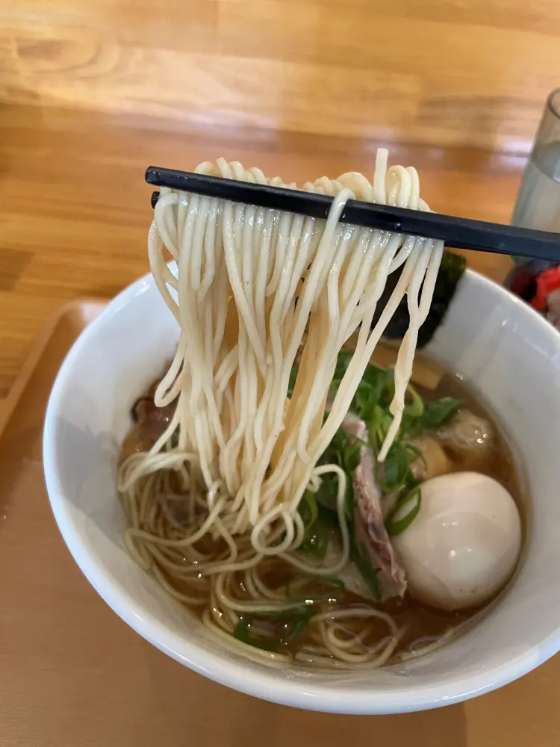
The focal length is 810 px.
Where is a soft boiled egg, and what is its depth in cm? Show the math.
Location: (461, 541)
Edges: (437, 606), (486, 475)
Apparent span = √((486 - 437)² + (606 - 475)²) = 140 px
Actual span ≈ 4.7 cm
Distance = focal length · actual span / apparent span = 810 · 4.7 / 140 = 27.2 cm
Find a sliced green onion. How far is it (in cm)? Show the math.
Location: (398, 509)
Edges: (388, 534), (420, 488)
Apparent span = √((420 - 388)² + (534 - 488)²) = 56 px
Actual span ≈ 1.9 cm
Distance = focal length · actual span / apparent span = 810 · 1.9 / 56 = 27.5 cm
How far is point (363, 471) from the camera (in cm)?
27.7
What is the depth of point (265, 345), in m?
0.234
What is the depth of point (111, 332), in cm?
27.0
